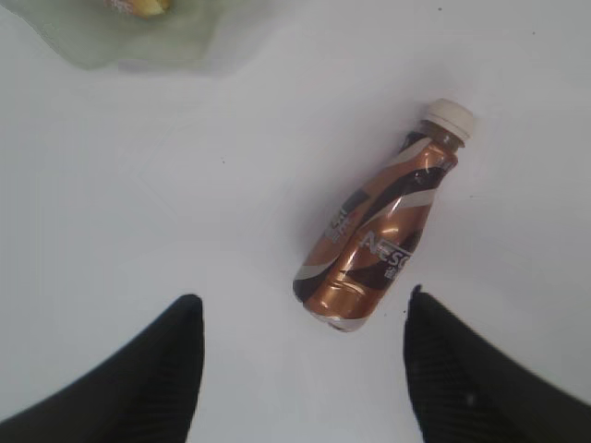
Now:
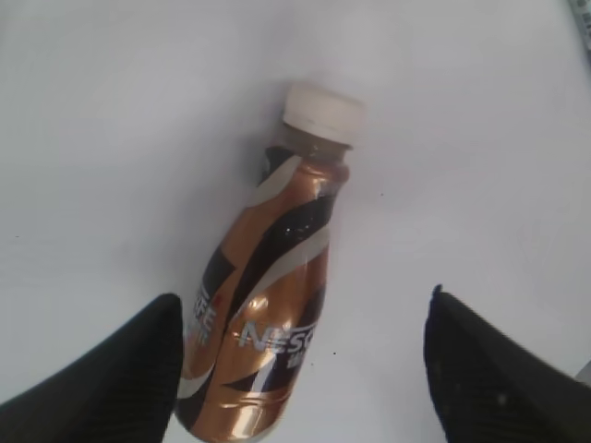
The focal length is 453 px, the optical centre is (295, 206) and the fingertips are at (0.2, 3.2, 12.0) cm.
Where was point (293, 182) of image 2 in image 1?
[422, 154]
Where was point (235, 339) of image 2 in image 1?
[358, 241]
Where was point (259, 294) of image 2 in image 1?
[381, 216]
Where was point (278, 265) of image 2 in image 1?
[398, 201]
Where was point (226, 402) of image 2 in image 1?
[340, 284]
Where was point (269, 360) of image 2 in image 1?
[375, 262]
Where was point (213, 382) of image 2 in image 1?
[334, 268]
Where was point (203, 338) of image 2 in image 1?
[336, 238]
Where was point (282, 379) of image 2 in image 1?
[378, 283]
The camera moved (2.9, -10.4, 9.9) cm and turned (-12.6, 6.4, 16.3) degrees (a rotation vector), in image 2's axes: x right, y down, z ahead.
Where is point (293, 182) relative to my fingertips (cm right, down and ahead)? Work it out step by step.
Match in image 1: (422, 154)
Lens distortion: small
Without the rotation = (422, 154) rotated by (12.6, -6.4, -16.3) degrees = (340, 24)
Shift in y = 24 - 182 = -158 px
Pixels from centre = 24 - 206 = -182 px
Depth = (focal length × move down - pixels from centre × move ahead) / shift = (453 × (-10.4) - (-182) × 9.9) / (-158) = (-4711.2 - (-1801.8)) / (-158) = -2909.4 / (-158) = 18.4 cm
Right of the camera = (x - centre x) × depth / focal length = (293 - 295) × 18.4 / 453 = -0.1 cm
Down from the camera = (y - centre y) × depth / focal length = (182 - 206) × 18.4 / 453 = -1.0 cm
From the fingertips = (right, down, depth) - fingertips = (-0.1, -1.0, 18.4) - (0.2, 3.2, 12.0) = (-0.3, -4.2, 6.4) cm
If I closed now, would that point be between the fingertips? no
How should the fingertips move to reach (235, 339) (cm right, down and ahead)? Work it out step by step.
Match in image 1: (358, 241)
Lens distortion: small
Without the rotation = (358, 241) rotated by (12.6, -6.4, -16.3) degrees = (301, 130)
Shift in y = 130 - 339 = -209 px
Pixels from centre = 130 - 206 = -76 px
Depth = (focal length × move down - pixels from centre × move ahead) / shift = (453 × (-10.4) - (-76) × 9.9) / (-209) = (-4711.2 - (-752.4)) / (-209) = -3958.8 / (-209) = 18.9 cm
Right of the camera = (x - centre x) × depth / focal length = (235 - 295) × 18.9 / 453 = -2.5 cm
Down from the camera = (y - centre y) × depth / focal length = (339 - 206) × 18.9 / 453 = 5.5 cm
From the fingertips = (right, down, depth) - fingertips = (-2.5, 5.5, 18.9) - (0.2, 3.2, 12.0) = (-2.7, 2.3, 6.9) cm
If I closed now, would that point be between the fingertips? no
